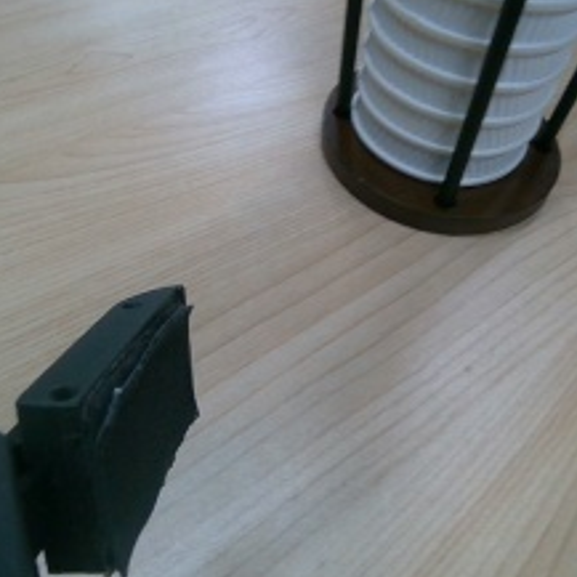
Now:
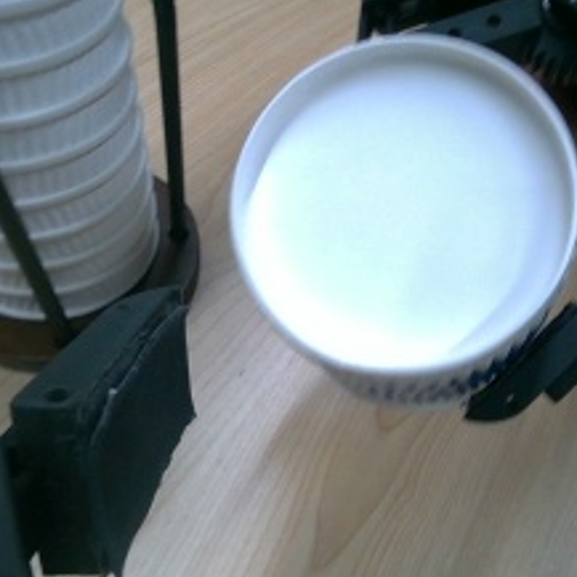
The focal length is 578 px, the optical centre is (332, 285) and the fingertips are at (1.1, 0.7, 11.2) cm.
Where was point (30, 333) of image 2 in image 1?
[414, 189]
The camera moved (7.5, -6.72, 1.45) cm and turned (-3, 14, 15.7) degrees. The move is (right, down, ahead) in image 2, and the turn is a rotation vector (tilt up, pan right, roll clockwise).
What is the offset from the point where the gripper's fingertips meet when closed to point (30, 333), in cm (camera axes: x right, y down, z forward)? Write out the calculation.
Match in image 1: (414, 189)
Lens distortion: small
Corrected for the turn = (414, 189) rotated by (3, -14, -15.7) degrees = (240, 158)
Disparity in x = 240 − 30 = 210 px
Pixels from centre = 240 − 332 = -92 px
Depth = (focal length × move right − pixels from centre × move ahead) ÷ disparity = (578 × 7.5 − (-92) × 1.45) ÷ 210 = (4335 − (-133.4)) ÷ 210 = 4468.4 ÷ 210 = 21.3 cm
Right of the camera = (x − centre x) × depth ÷ focal length = (30 − 332) × 21.3 ÷ 578 = -11.1 cm
Down from the camera = (y − centre y) × depth ÷ focal length = (333 − 285) × 21.3 ÷ 578 = 1.8 cm
Offset = (right, down, depth) − fingertips = (-11.1, 1.8, 21.3) − (1.1, 0.7, 11.2) = (-12.2, 1.1, 10.1) cm
Between the fingers? no
